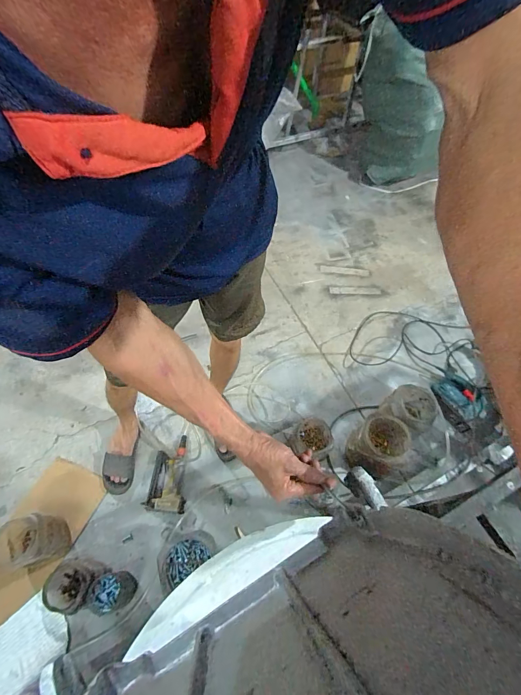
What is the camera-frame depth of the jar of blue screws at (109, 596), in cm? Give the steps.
Opposite edges: (89, 593), (135, 593)
Real size parallel to the image plane ~ 13.2 cm
Apparent size = 135 - 89 = 46 px
Focal length ~ 330 px
Distance = focal length * real size / apparent size = 330 * 13.2 / 46 = 94.7 cm
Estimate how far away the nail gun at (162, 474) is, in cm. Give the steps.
Opposite edges: (184, 434), (175, 513)
Real size parallel to the image plane ~ 27.9 cm
Apparent size = sqrt((184 - 175)**2 + (513 - 434)**2) = 80 px
Distance = focal length * real size / apparent size = 330 * 27.9 / 80 = 115.1 cm
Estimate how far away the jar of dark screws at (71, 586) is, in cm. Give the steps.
Opposite edges: (88, 558), (52, 612)
Real size parallel to the image plane ~ 18.3 cm
Apparent size = sqrt((88 - 52)**2 + (612 - 558)**2) = 65 px
Distance = focal length * real size / apparent size = 330 * 18.3 / 65 = 92.9 cm
